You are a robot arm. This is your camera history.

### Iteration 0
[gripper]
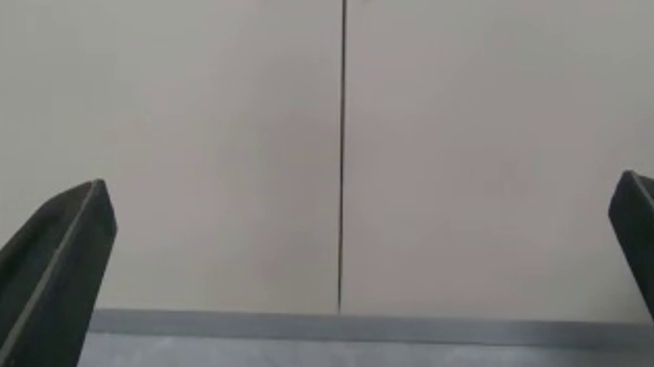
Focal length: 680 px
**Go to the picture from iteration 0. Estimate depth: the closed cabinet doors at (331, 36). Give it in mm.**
599


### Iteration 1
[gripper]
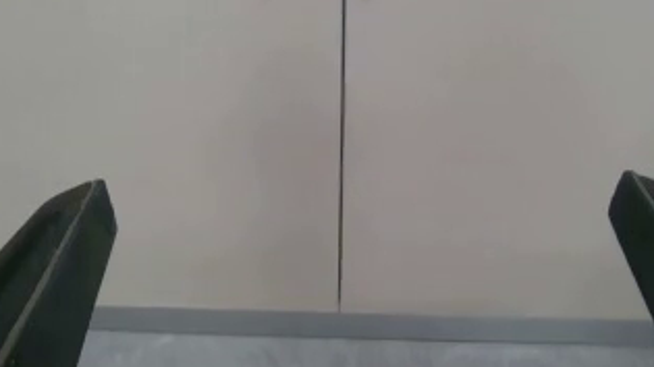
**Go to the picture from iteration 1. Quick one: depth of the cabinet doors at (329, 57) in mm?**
612

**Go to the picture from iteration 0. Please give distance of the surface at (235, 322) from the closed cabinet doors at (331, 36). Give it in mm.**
493


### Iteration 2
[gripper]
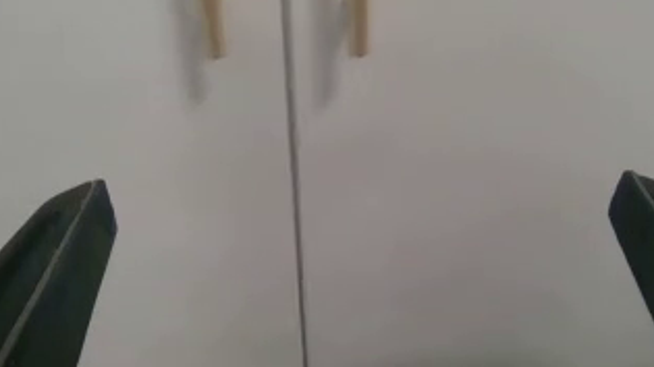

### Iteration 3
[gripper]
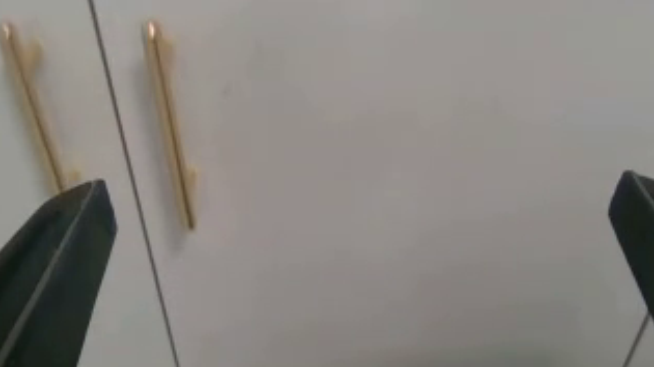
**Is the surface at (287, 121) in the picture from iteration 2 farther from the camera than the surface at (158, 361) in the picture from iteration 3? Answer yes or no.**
No.

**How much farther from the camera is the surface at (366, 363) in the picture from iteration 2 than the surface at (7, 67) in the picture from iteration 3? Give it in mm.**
211

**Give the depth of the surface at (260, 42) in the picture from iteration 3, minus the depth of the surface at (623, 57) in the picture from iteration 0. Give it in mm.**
-220

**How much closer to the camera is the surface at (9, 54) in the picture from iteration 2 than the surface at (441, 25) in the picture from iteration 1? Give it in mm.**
190

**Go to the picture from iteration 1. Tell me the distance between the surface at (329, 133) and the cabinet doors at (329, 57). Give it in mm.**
84

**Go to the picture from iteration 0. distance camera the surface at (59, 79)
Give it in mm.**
637

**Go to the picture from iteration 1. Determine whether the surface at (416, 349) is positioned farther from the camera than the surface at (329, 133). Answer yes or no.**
Yes.

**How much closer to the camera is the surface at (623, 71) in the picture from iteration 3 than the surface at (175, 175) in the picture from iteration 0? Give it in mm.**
305

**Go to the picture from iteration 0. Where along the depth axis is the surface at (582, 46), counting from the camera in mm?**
597

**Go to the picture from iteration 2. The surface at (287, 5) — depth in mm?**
384

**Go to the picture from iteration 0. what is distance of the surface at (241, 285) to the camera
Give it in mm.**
806

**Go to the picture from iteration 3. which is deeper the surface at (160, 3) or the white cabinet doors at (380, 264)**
white cabinet doors at (380, 264)

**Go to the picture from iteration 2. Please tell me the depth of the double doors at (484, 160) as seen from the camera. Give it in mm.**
456

